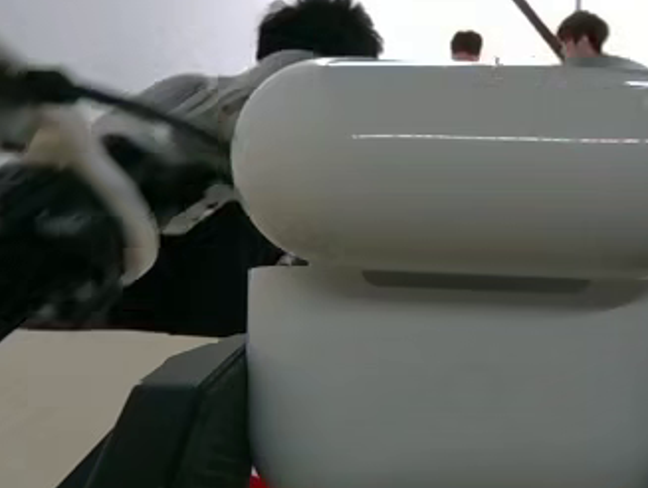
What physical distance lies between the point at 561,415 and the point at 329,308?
27 millimetres

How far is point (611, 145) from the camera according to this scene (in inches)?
2.86

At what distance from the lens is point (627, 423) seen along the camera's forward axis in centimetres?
7.8

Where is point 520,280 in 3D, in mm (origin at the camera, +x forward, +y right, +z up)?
(82, 21, -4)

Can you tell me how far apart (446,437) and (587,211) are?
28mm

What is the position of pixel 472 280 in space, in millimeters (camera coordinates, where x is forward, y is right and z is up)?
(83, 16, -4)

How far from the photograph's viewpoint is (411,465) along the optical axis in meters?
0.08

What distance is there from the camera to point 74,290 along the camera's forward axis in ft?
1.00

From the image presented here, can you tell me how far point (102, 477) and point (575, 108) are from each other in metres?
0.06

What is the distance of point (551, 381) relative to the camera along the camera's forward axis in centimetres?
8.0

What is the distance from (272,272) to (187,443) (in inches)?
0.99

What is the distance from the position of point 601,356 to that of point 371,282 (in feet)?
0.08

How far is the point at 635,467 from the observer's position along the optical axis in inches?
3.09

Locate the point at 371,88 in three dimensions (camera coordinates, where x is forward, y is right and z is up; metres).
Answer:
(0.079, 0.005, 0.015)

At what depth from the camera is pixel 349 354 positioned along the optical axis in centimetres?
8.5

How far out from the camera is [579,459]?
0.08 meters

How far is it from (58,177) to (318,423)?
24.0 cm

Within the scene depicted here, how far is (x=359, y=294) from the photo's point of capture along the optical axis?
8.5 cm
